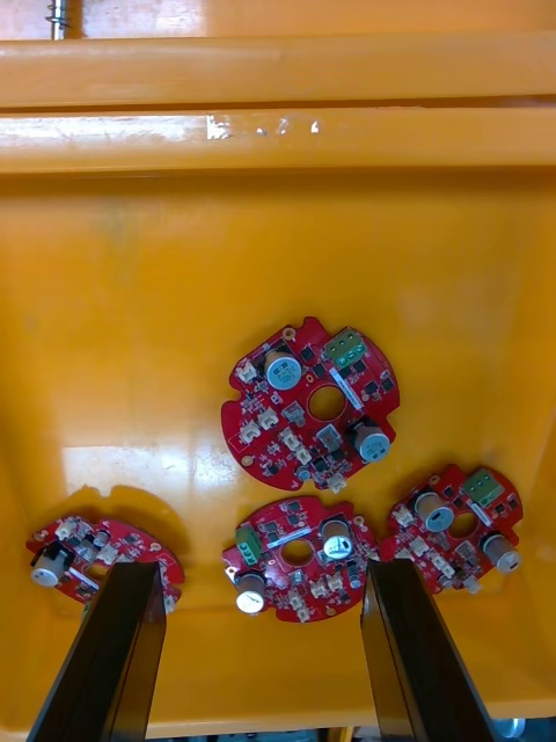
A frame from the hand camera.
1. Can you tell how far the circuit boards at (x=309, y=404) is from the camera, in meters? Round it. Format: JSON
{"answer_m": 0.23}
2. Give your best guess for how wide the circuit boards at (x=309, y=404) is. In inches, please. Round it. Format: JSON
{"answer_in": 4}
